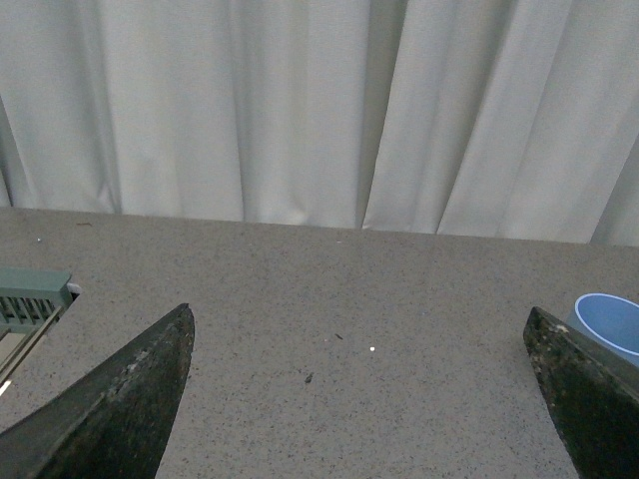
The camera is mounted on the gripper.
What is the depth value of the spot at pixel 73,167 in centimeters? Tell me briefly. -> Approximately 62.1 cm.
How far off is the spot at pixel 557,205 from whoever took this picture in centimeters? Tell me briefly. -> 64.0 cm from the camera.
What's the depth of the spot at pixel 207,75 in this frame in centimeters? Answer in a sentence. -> That's 53.9 cm.
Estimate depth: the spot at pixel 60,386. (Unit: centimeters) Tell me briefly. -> 38.9 cm from the camera.
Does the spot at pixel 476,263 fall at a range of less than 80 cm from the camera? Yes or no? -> Yes
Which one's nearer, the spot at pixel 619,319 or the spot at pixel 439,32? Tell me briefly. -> Should be the spot at pixel 619,319.
